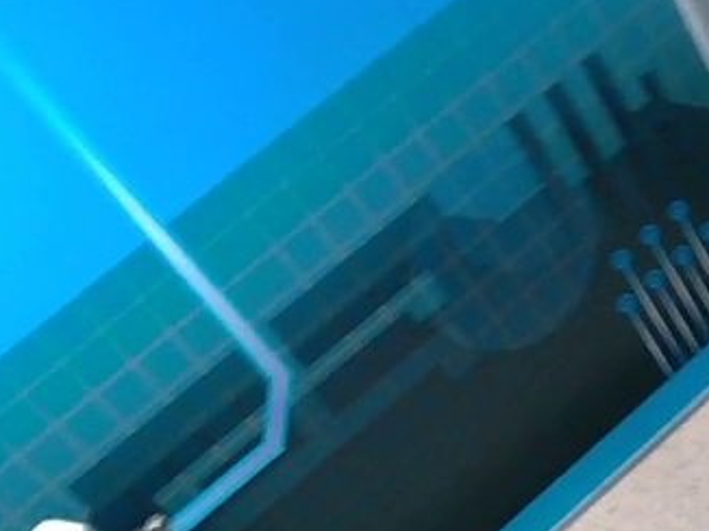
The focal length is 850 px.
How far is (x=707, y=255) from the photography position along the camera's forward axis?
80.3cm

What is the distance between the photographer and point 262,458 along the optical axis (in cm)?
72.1

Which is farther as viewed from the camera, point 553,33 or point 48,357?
point 553,33

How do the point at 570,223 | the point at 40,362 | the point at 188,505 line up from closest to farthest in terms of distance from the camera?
1. the point at 40,362
2. the point at 188,505
3. the point at 570,223

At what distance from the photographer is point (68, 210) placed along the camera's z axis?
0.65 metres

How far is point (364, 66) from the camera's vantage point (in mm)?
692

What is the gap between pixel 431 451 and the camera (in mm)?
760

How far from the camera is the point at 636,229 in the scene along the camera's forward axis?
77.8cm

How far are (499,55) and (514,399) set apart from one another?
30.3 cm

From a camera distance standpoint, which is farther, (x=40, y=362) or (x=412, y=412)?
(x=412, y=412)

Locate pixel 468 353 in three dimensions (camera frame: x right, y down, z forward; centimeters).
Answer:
(10.3, 7.9, 75.4)

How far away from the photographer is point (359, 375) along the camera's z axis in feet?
2.40

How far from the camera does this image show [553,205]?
2.471ft

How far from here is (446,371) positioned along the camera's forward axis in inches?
29.58

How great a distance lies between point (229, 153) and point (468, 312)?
24.4 centimetres

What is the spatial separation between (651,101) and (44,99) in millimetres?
502

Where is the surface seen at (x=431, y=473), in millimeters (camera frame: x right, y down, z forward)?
(71, 190, 763)

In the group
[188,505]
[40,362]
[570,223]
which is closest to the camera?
[40,362]

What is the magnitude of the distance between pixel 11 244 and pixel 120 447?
176mm

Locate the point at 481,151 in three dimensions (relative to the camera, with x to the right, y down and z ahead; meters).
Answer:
(0.109, -0.096, 0.729)

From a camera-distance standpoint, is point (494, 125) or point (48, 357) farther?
point (494, 125)

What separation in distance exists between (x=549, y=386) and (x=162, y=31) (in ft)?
1.46

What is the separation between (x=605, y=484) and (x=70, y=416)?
459 mm
